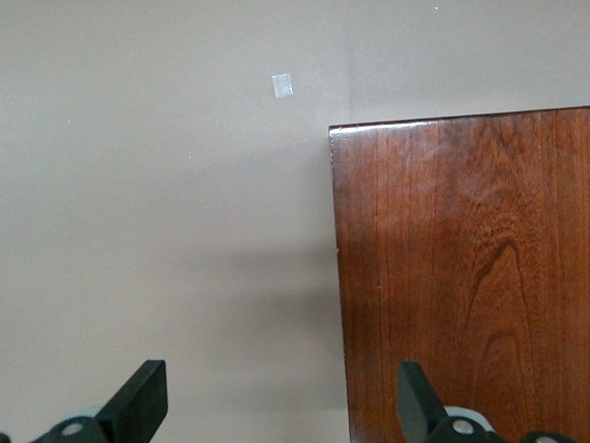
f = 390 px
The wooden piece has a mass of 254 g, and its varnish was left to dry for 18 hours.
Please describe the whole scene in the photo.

A glossy reddish-brown wooden panel or surface with visible grain fills the right side, set against a plain grey-beige background. A small pale square is on the background near the top, and dark gripper parts poke in along the bottom edge.

Which is more close to camera, the surface at (x=304, y=400) or the surface at (x=588, y=109)?

surface at (x=588, y=109)

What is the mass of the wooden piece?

The wooden piece has a mass of 254 g.

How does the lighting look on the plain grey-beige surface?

The light is soft and somewhat dim, with blurry shadows next to the wooden piece.

Estimate the camera's range to the surface at (x=204, y=18). Give it in mm. Number only.

539

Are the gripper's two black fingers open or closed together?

Open, spread apart

